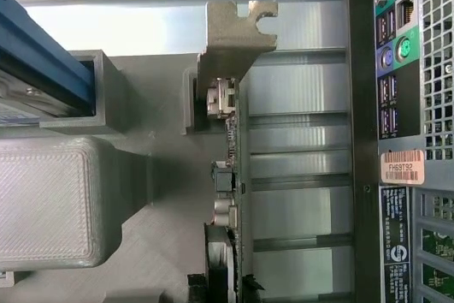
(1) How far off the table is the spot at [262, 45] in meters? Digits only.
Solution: 0.123
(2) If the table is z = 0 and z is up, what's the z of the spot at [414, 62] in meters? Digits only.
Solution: 0.053
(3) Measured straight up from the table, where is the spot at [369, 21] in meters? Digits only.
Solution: 0.020
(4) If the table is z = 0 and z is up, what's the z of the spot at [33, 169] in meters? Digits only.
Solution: 0.142
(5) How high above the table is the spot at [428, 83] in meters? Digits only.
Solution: 0.063
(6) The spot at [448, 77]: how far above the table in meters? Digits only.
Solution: 0.074
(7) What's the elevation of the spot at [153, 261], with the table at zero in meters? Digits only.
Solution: 0.000
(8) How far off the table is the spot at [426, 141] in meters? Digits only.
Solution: 0.061
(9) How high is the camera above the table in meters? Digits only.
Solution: 0.214
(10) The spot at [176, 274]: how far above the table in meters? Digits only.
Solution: 0.000
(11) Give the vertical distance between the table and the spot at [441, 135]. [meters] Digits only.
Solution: 0.071
